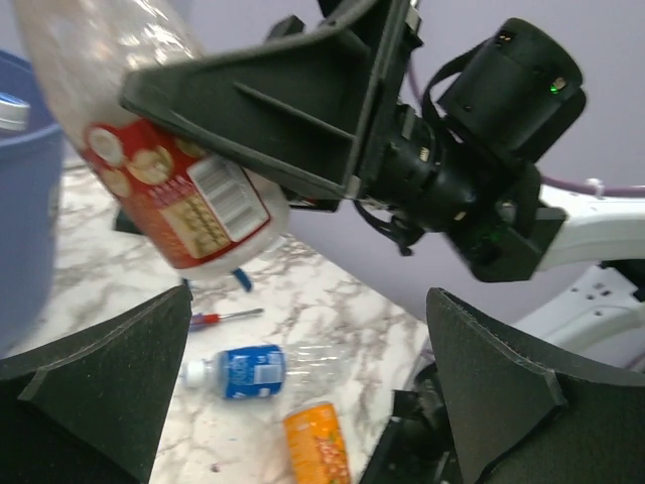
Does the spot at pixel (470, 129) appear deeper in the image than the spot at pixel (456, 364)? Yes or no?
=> Yes
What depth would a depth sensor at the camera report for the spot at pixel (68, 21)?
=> 119 millimeters
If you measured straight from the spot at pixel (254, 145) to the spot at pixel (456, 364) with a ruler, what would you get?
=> 100 millimeters
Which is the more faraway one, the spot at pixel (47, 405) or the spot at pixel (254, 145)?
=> The spot at pixel (254, 145)
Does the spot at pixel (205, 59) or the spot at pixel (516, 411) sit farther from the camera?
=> The spot at pixel (205, 59)
